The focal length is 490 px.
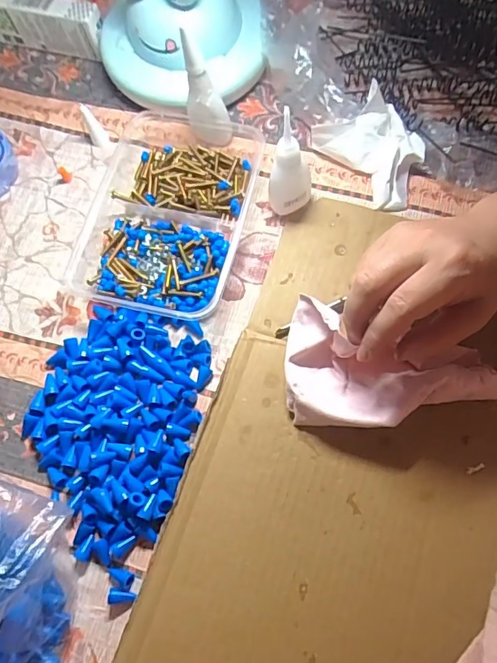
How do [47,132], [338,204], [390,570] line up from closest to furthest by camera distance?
[390,570], [338,204], [47,132]

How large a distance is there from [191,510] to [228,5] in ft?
1.323

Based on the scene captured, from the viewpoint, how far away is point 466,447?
0.313 metres

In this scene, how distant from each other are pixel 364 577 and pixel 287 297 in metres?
0.199

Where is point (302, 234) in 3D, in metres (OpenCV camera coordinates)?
(0.043, -0.075, 0.390)

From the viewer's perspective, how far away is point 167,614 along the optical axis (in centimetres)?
29.1

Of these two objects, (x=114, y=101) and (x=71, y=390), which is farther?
(x=114, y=101)

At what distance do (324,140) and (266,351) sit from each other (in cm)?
18.4

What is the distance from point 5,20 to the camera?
19.16 inches

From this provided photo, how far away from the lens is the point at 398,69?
1.439 feet

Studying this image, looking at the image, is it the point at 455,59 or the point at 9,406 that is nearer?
the point at 9,406

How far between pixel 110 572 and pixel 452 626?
0.699 ft

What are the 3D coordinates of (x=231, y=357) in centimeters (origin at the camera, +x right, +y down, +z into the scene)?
(-1.1, 1.9, 35.4)

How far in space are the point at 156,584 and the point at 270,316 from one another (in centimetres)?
19.3

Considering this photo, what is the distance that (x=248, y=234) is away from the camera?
0.396 meters

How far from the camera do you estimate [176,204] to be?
0.398 metres

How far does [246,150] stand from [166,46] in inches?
3.93

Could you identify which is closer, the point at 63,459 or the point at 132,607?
the point at 132,607

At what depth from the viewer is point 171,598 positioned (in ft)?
0.964

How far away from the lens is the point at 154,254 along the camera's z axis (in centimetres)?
38.8

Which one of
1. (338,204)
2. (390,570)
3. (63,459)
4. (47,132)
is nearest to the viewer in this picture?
(390,570)

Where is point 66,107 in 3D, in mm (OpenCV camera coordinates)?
(-159, -196, 466)

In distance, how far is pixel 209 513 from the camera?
1.020 feet
